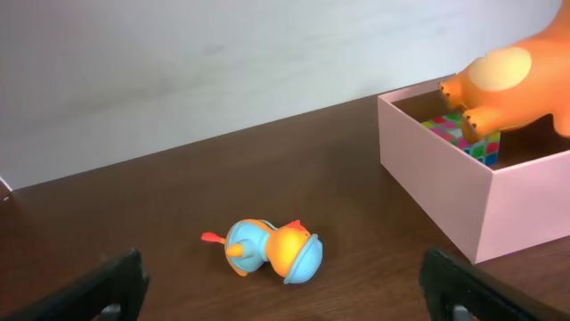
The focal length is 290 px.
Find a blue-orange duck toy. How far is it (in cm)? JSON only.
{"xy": [258, 243], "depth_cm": 27.8}
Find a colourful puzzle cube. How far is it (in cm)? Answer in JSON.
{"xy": [443, 125], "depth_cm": 35.8}
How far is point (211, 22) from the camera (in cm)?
52.0
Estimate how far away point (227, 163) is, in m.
0.51
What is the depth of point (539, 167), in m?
0.20
